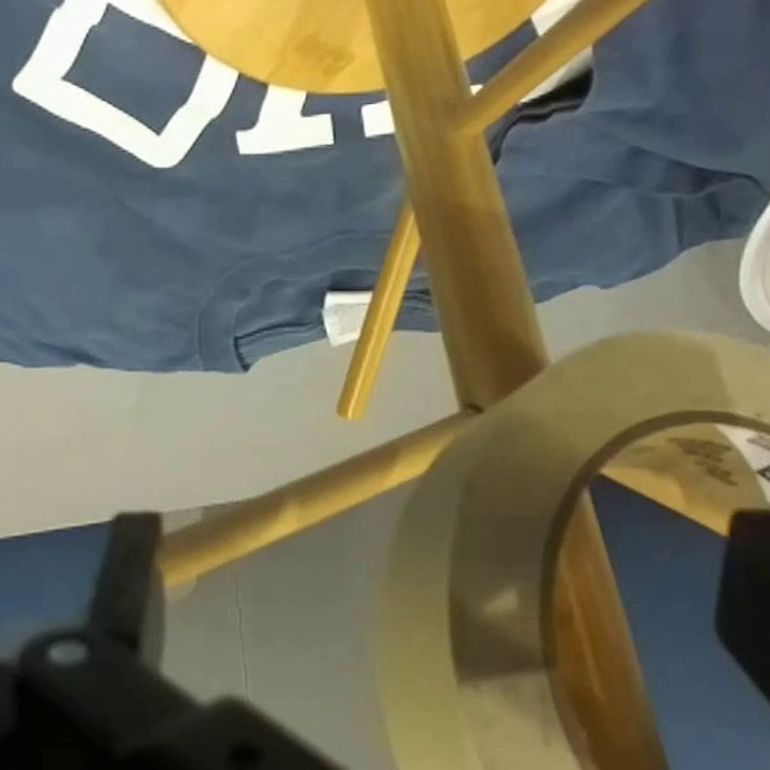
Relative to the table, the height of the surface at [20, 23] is 0 centimeters.
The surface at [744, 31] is 3 centimeters above the table.
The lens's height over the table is 35 centimeters.
